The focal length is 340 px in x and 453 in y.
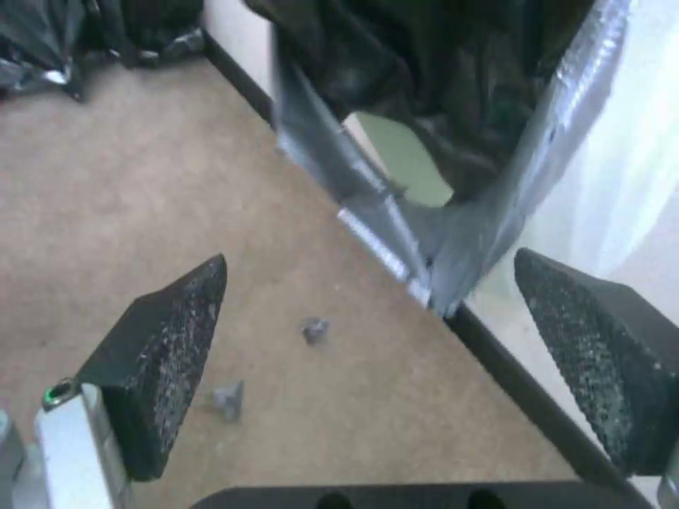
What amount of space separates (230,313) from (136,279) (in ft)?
0.514

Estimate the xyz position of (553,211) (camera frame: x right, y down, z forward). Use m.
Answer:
(0.273, -0.041, 0.436)

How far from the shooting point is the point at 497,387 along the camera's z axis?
61.0cm

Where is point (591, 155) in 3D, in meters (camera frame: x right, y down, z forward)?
(0.283, -0.083, 0.383)

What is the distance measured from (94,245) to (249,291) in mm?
260

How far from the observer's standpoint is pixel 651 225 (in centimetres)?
36.4

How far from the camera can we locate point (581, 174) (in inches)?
15.63

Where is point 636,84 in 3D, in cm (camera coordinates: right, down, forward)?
(28.6, -12.3, 32.8)

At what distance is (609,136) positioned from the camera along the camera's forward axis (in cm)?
36.2

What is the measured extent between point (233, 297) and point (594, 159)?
53.0 cm

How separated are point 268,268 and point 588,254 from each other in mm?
490

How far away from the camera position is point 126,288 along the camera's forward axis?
54.9cm

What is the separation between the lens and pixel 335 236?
2.310ft

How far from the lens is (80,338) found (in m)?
0.501

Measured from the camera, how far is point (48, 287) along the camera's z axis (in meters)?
0.526

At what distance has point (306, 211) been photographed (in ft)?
2.347
